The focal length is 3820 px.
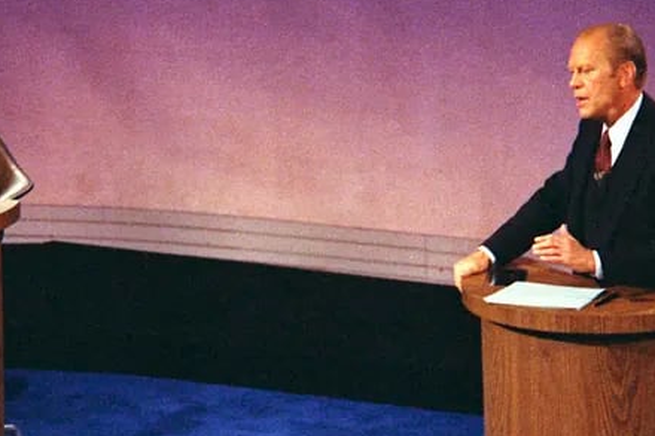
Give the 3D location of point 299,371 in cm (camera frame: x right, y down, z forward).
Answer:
(-11, 63, 1562)

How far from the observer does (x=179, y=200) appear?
1674 cm

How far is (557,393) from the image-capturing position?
9.25 m

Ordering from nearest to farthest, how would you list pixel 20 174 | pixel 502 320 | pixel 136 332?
1. pixel 502 320
2. pixel 20 174
3. pixel 136 332

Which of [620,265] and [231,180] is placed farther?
[231,180]

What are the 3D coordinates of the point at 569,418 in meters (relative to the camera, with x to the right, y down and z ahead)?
(0.58, 0.49, 9.23)

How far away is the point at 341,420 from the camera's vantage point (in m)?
14.6

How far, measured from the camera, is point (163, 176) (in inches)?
660

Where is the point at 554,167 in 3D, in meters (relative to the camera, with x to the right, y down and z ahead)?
(0.89, -0.20, 14.99)

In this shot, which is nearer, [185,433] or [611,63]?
[611,63]

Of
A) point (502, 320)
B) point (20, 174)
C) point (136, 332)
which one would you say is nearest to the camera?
point (502, 320)

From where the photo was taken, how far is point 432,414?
1471 centimetres

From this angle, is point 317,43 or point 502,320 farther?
point 317,43

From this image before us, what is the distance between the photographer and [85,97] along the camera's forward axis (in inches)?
664

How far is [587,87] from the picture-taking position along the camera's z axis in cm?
996

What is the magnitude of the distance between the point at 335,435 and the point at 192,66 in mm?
2746

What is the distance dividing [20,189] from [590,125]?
379 centimetres

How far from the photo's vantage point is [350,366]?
1552cm

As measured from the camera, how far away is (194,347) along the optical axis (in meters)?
16.1

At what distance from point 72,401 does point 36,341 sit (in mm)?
1232

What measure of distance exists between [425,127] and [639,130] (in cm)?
551

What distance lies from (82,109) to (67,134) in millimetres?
151

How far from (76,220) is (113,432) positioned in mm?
2855
